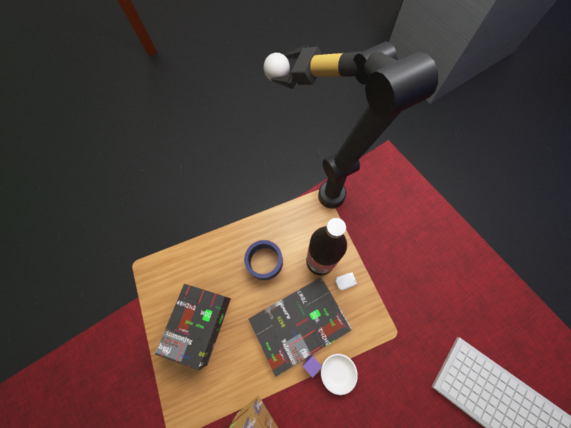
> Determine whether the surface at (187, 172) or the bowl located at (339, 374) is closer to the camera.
the bowl located at (339, 374)
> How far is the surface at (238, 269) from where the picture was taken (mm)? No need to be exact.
737 mm
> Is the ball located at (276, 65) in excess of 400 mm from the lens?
yes
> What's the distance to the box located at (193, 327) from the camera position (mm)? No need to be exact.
628 mm
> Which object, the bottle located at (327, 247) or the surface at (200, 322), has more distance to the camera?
the surface at (200, 322)
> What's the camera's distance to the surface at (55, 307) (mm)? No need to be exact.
1367 mm
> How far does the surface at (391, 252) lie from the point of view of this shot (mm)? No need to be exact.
742 mm
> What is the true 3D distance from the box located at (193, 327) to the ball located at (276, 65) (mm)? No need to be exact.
649 mm
